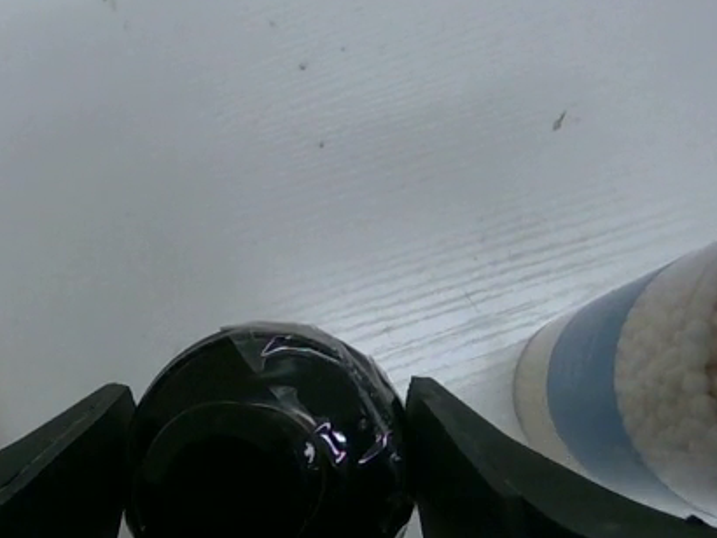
the depth at the black-capped bottle @ (264, 469)?
A. 104 mm B. 211 mm
-> A
Looking at this photo, what's the depth of the blue-banded pale jar @ (675, 390)?
A. 56 mm B. 83 mm C. 184 mm D. 124 mm
-> D
How far from the camera would you say the surface at (602, 77) is?
A. 267 mm B. 526 mm
-> A
What is the depth value of the surface at (123, 413)?
A. 47 mm B. 79 mm C. 133 mm
-> C
how far away is the blue-banded pale jar @ (675, 390) from the surface at (9, 154)
A. 241 mm B. 375 mm C. 99 mm D. 155 mm
-> A
